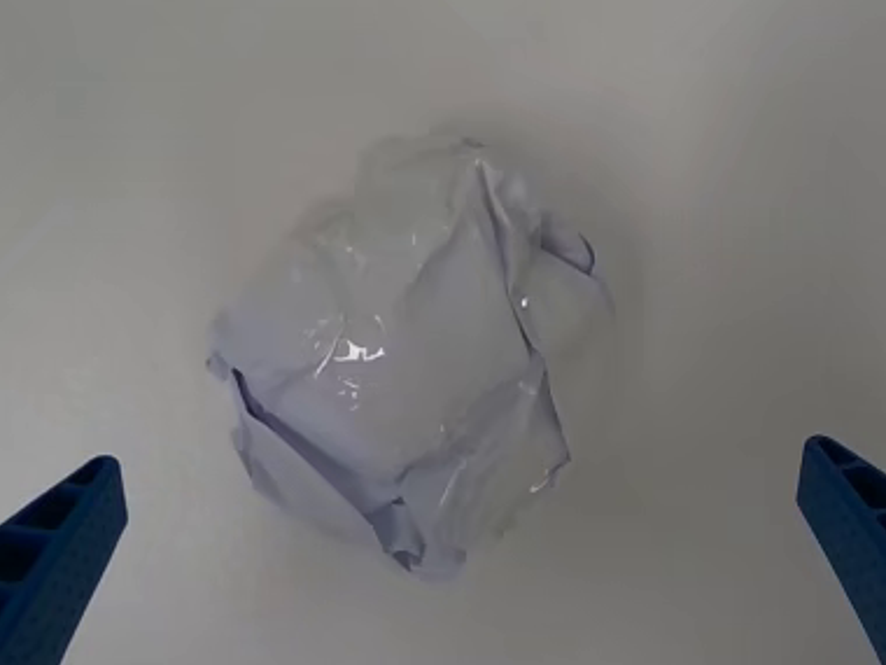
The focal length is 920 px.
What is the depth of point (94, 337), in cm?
20.6
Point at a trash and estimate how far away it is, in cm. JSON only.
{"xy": [418, 365], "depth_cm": 15.3}
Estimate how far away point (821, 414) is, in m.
0.22
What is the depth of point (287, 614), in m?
0.20
